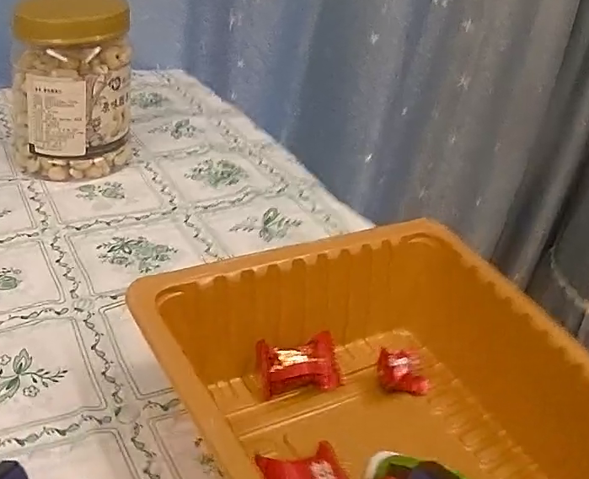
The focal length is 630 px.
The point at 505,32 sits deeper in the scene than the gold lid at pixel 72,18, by 27 inches.
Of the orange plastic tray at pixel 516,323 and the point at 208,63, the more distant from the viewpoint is the point at 208,63.
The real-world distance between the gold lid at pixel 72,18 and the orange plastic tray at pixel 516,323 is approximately 15 inches.
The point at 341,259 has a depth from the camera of 14 inches.
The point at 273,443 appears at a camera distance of 12 inches.
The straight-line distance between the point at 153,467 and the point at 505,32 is 43 inches.
